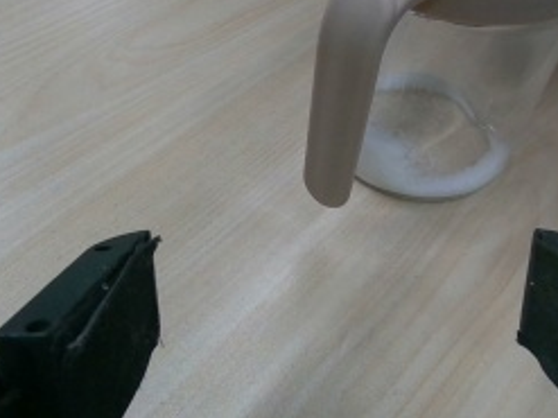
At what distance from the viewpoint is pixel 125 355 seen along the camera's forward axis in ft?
0.27

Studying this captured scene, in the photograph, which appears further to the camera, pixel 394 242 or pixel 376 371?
pixel 394 242

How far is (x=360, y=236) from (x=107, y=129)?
121 millimetres

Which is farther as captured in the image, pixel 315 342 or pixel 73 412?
pixel 315 342

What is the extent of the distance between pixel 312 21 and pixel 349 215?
0.14 metres

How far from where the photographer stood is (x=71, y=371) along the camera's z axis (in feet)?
0.21

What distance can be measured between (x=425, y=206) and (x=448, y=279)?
3.3 cm

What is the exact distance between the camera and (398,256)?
17.7cm

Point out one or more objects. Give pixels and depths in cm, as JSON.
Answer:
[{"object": "open jar", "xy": [439, 75], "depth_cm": 15.3}]

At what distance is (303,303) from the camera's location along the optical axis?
0.17m

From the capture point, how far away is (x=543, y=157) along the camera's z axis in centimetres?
21.0

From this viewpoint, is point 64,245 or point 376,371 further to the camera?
point 64,245

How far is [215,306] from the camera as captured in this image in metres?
0.17

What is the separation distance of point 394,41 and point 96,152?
13.1 centimetres

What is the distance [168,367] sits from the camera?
15.2cm

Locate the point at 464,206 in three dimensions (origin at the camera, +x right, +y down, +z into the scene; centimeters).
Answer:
(7.4, -0.1, 19.2)

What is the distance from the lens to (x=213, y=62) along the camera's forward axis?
0.829 feet

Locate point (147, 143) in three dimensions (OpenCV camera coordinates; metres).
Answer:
(-0.056, -0.028, 0.214)
